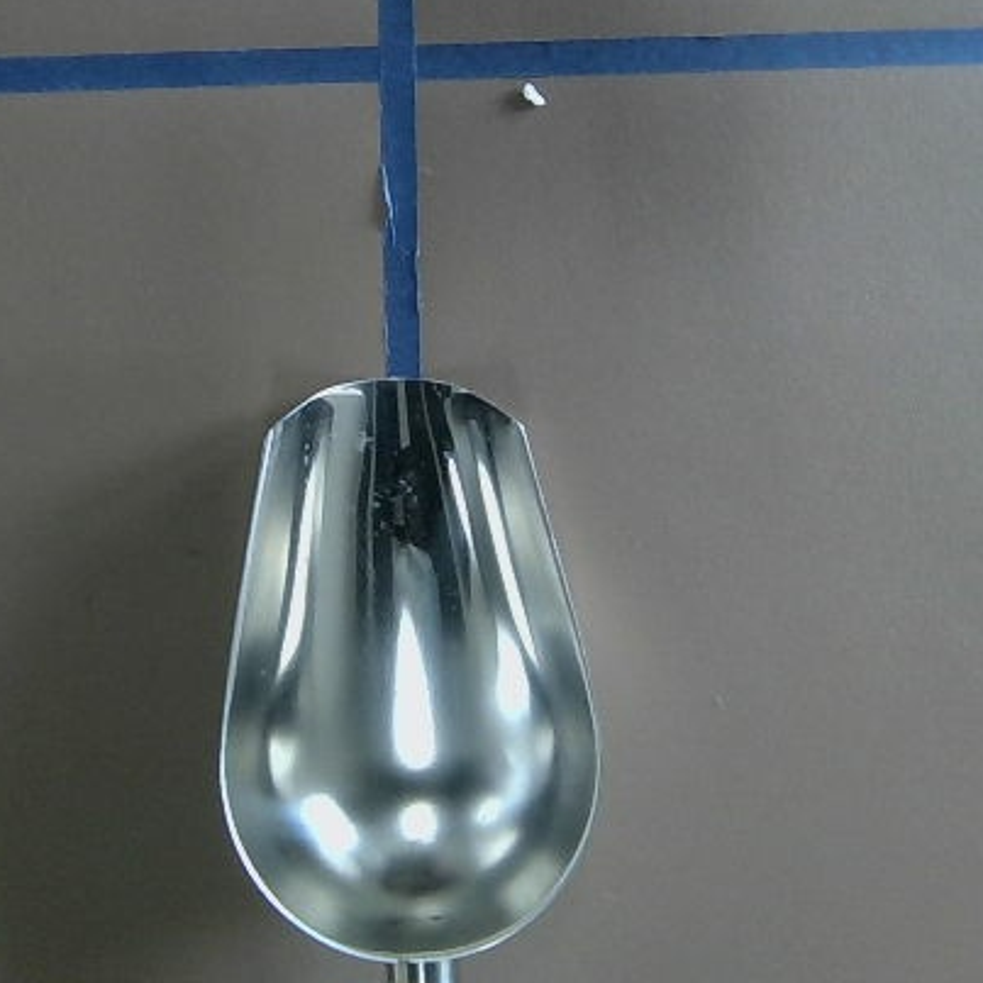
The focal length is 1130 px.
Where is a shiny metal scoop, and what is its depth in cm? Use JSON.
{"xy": [411, 745], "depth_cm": 29.7}
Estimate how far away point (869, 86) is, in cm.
31.7
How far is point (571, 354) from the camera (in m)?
0.322
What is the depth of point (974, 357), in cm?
32.1
